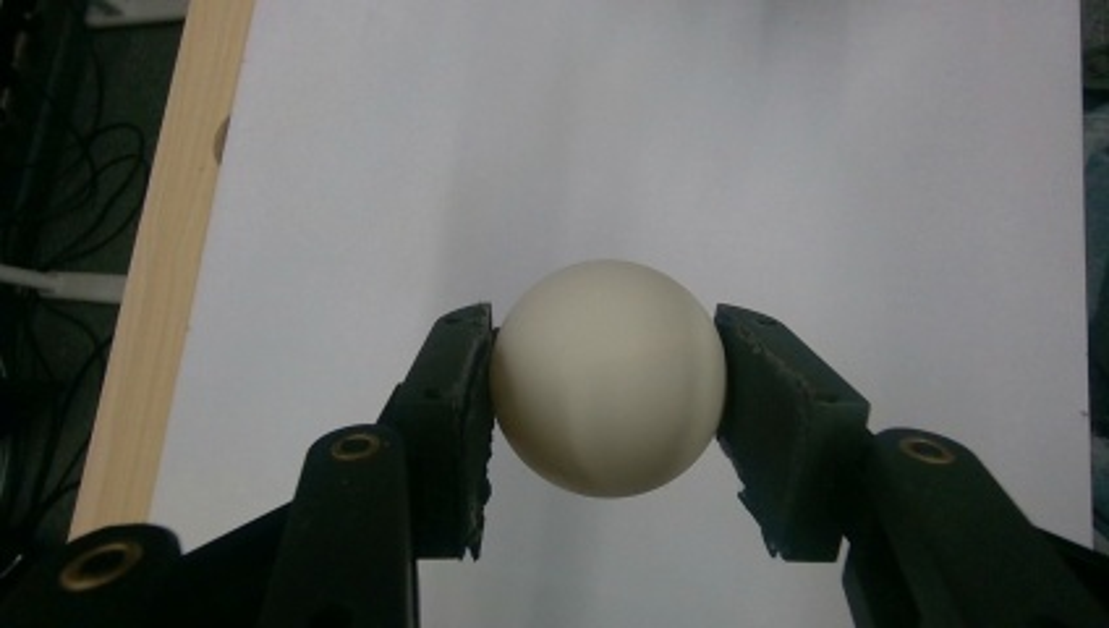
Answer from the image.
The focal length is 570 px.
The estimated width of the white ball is 3 centimetres.
